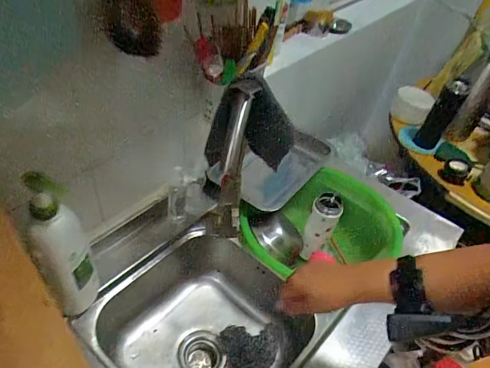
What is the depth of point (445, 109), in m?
0.904
